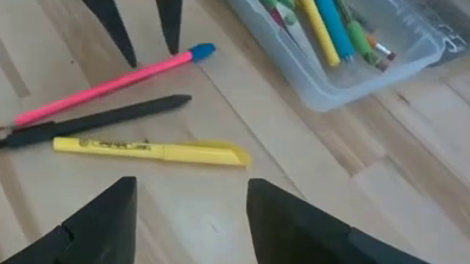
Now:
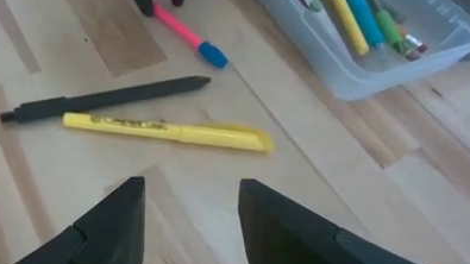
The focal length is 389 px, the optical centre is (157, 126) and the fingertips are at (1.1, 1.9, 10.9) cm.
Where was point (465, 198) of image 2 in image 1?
[426, 201]
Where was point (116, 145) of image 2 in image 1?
[103, 166]
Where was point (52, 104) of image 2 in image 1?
[42, 129]
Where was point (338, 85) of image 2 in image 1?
[311, 97]
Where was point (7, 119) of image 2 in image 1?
[0, 146]
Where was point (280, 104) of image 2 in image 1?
[257, 118]
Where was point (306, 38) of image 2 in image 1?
[280, 54]
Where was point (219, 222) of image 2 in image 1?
[202, 237]
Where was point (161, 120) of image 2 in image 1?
[146, 141]
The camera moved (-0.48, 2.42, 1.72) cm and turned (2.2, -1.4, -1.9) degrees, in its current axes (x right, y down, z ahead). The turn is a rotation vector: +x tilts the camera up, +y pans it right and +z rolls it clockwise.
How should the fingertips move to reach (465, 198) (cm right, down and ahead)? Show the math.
Match in image 1: (426, 201)
Lens distortion: small
Without the rotation = (426, 201) rotated by (-2.2, 1.4, 1.9) degrees = (440, 227)
Shift in y = 227 − 198 = 29 px
Pixels from centre = 227 − 126 = 101 px
Depth = (focal length × move down − pixels from centre × move ahead) / shift = (389 × 2.42 − 101 × 1.72) / 29 = (941.38 − 173.72) / 29 = 767.66 / 29 = 26.5 cm
Right of the camera ≈ 21.3 cm
Down from the camera ≈ 4.9 cm
From the fingertips = (right, down, depth) − fingertips = (21.3, 4.9, 26.5) − (1.1, 1.9, 10.9) = (20.2, 3.0, 15.6) cm
Between the fingers? no
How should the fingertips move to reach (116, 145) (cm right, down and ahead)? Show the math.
Match in image 1: (103, 166)
Lens distortion: small
Without the rotation = (103, 166) rotated by (-2.2, 1.4, 1.9) degrees = (111, 179)
Shift in y = 179 − 145 = 34 px
Pixels from centre = 179 − 126 = 53 px
Depth = (focal length × move down − pixels from centre × move ahead) / shift = (389 × 2.42 − 53 × 1.72) / 34 = (941.38 − 91.16) / 34 = 850.22 / 34 = 25.0 cm
Right of the camera = (x − centre x) × depth / focal length = (116 − 157) × 25.0 / 389 = -2.6 cm
Down from the camera = (y − centre y) × depth / focal length = (145 − 126) × 25.0 / 389 = 1.2 cm
From the fingertips = (right, down, depth) − fingertips = (-2.6, 1.2, 25.0) − (1.1, 1.9, 10.9) = (-3.7, -0.7, 14.1) cm
Between the fingers? no
